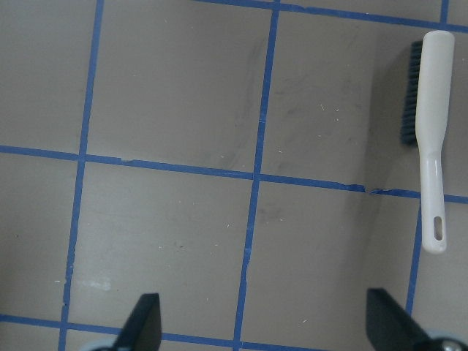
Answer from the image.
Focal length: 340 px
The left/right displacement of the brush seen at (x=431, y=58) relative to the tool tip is 22.9 cm right.
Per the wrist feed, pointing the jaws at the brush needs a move up.
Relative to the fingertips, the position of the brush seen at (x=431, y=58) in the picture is higher.
